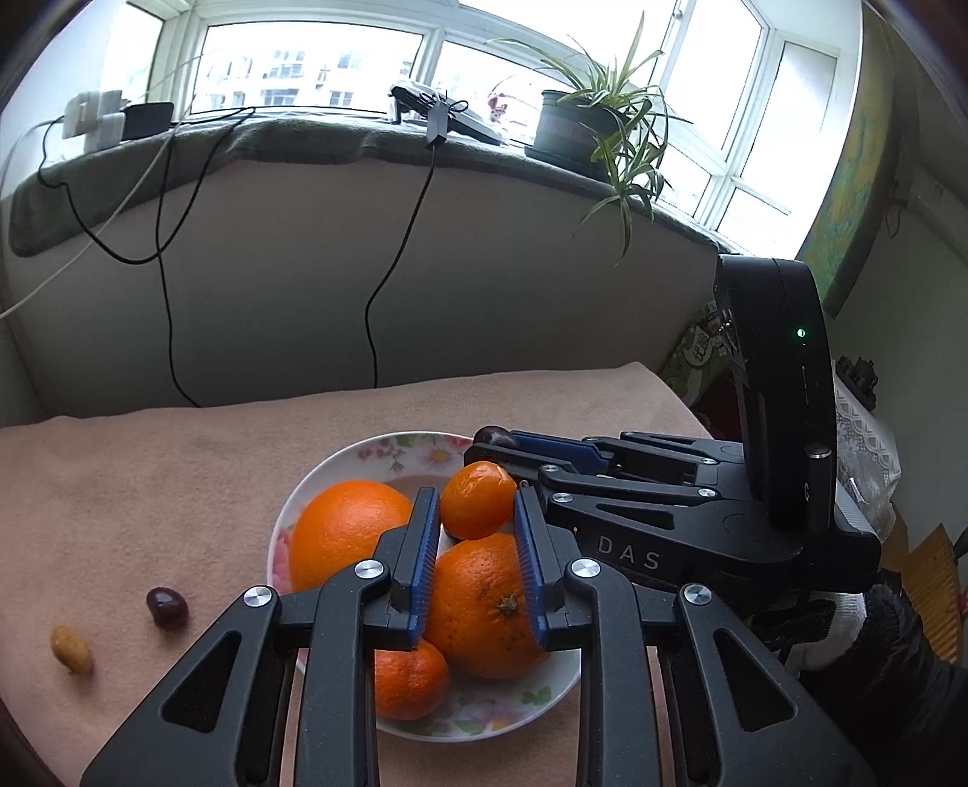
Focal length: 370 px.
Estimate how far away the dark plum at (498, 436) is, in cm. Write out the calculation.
Physical size ≈ 2.0 cm
Edge pixels: (475, 433), (515, 439)
Size in pixels = sqrt((515 - 475)^2 + (439 - 433)^2) = 40 px
Depth = focal length * physical size / size in pixels = 370 * 2.0 / 40 = 18.5 cm
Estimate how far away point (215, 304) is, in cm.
29.9
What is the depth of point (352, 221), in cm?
31.9
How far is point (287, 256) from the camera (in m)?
0.310
